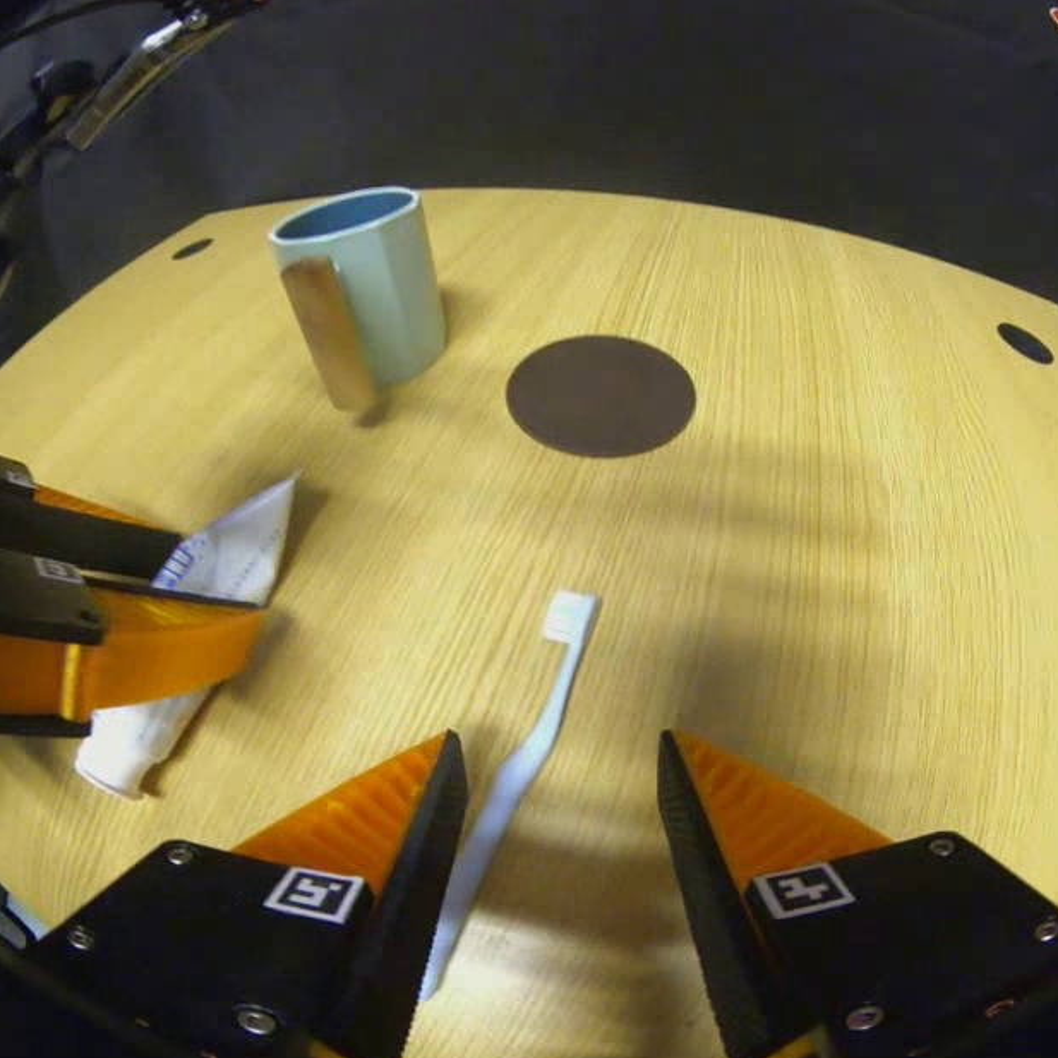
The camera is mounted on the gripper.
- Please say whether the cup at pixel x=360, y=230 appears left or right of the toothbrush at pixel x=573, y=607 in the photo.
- left
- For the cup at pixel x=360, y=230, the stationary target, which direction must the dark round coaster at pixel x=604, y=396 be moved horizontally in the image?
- left
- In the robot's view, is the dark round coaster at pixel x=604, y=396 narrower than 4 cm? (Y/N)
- N
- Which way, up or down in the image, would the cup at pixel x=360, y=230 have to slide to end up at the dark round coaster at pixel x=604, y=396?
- down
